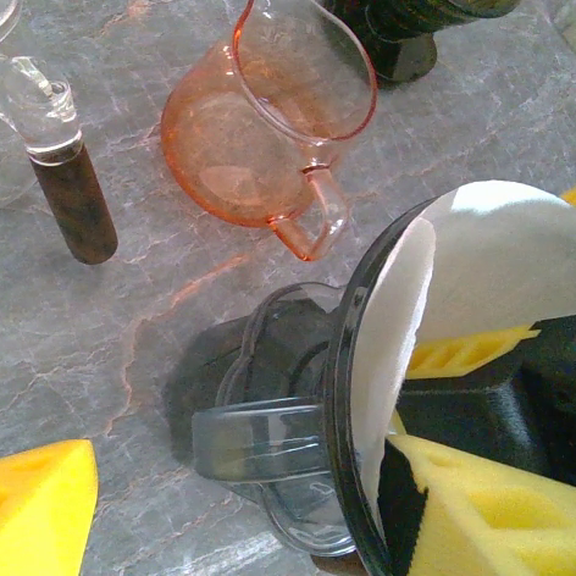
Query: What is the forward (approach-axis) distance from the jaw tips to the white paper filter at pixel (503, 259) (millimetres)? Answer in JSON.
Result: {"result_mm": 45}
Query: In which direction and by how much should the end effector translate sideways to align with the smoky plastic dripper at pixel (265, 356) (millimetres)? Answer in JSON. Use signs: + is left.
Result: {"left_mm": -11}
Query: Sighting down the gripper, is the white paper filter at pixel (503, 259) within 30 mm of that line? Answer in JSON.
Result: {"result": false}
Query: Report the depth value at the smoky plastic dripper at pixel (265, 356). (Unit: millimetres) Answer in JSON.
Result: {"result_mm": 169}
